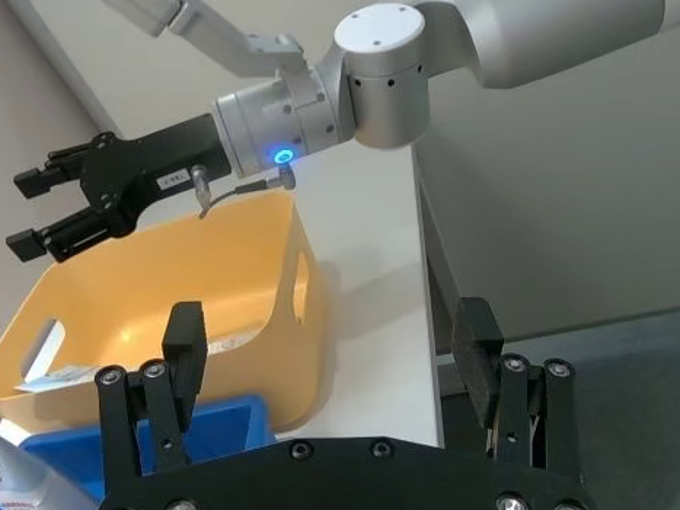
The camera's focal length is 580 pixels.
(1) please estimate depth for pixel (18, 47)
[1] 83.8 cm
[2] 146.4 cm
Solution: 1
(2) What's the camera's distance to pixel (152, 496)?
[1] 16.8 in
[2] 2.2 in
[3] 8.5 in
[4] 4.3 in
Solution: 4
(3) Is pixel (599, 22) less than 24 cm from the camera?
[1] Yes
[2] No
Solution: 2
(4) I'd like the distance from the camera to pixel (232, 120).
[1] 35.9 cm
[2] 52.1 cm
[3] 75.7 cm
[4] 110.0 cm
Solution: 1
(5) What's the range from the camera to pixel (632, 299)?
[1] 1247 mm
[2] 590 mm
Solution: 1
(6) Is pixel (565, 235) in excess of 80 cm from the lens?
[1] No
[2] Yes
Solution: 2
